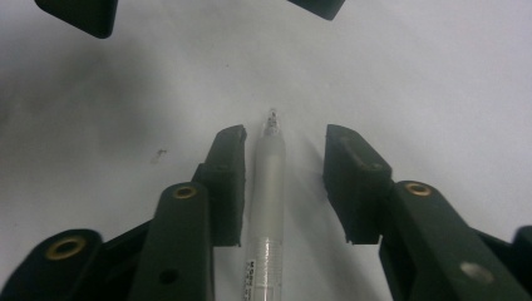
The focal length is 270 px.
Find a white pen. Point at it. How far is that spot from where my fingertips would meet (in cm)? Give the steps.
Where the fingertips would meet: at (287, 166), depth ≈ 11.2 cm
White pen: at (265, 242), depth ≈ 9.4 cm
Forward = object depth − fingertip depth = 9.4 − 11.2 = -1.8 cm
Right of the fingertips ≈ -0.9 cm
Down from the fingertips ≈ 2.5 cm
Total distance = √(forward² + right² + down²) = √((-1.8)² + (-0.9)² + 2.5²) = 3.2 cm
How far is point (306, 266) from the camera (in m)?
0.094
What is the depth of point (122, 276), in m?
0.058
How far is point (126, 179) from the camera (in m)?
0.107
